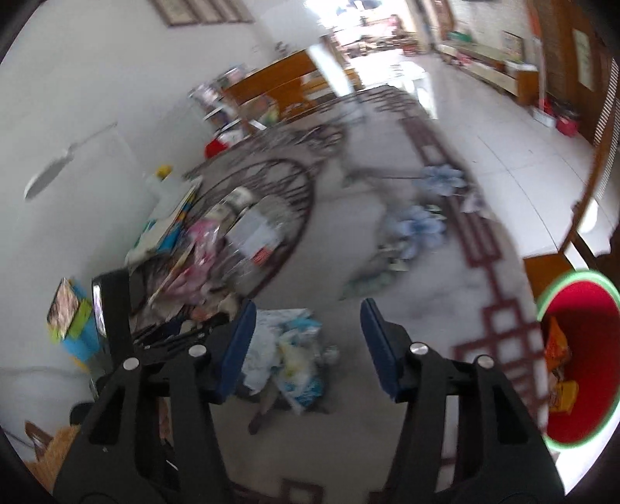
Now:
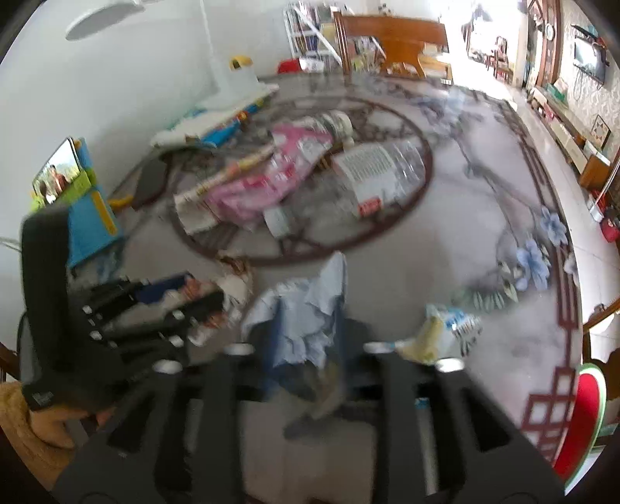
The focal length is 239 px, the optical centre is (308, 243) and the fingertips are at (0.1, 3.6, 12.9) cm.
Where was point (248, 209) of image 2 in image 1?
[192, 291]
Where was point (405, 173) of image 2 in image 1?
[276, 220]
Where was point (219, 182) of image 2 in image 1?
[170, 280]
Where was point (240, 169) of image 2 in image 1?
[178, 266]
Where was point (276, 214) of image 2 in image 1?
[208, 287]
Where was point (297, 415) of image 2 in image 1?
[254, 414]
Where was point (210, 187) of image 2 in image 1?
[165, 286]
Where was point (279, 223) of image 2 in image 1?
[211, 292]
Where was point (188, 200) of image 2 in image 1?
[156, 299]
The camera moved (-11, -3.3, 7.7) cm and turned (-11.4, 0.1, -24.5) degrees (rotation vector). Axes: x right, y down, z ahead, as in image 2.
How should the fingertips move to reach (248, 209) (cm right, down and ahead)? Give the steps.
In image 1: (192, 291)
Lens distortion: too large to triangulate
Depth ≈ 24.3 cm
Right of the camera ≈ -6.3 cm
Down from the camera ≈ -3.5 cm
From the fingertips = (right, down, depth) − fingertips = (-6.3, -3.5, 24.3) − (0.1, 3.6, 12.9) = (-6.4, -7.1, 11.4) cm
Would closing now pinch that exact spot? no
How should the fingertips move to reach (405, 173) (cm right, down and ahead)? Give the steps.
In image 1: (276, 220)
Lens distortion: too large to triangulate
Depth ≈ 21.5 cm
Right of the camera ≈ 9.5 cm
Down from the camera ≈ -6.9 cm
From the fingertips = (right, down, depth) − fingertips = (9.5, -6.9, 21.5) − (0.1, 3.6, 12.9) = (9.4, -10.5, 8.6) cm
Would closing now pinch that exact spot? no
